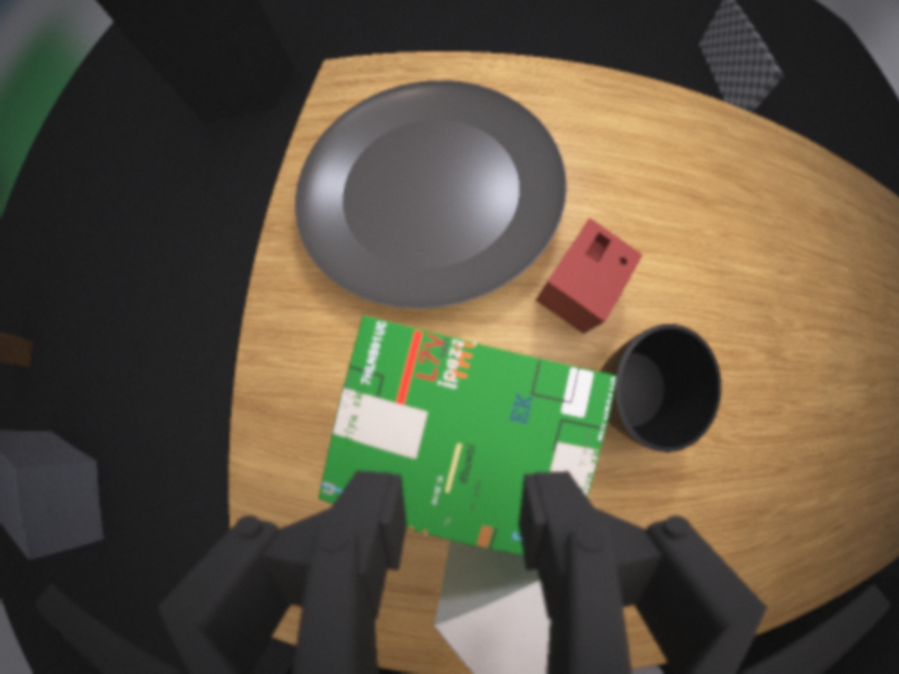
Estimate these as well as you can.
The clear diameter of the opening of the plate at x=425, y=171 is 0.27 meters.
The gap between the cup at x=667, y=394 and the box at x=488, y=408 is 0.05 meters.
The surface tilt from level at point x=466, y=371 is 0 degrees.
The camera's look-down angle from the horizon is 81 degrees.
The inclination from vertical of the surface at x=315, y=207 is 62 degrees.
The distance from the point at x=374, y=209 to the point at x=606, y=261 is 0.23 meters.
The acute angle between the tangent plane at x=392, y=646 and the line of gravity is 90 degrees.
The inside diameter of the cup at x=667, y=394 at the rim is 0.09 meters.
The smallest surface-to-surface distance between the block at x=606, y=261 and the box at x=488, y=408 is 0.07 meters.
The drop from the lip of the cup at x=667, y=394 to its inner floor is 0.08 meters.
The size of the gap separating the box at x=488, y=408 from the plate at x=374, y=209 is 0.05 meters.
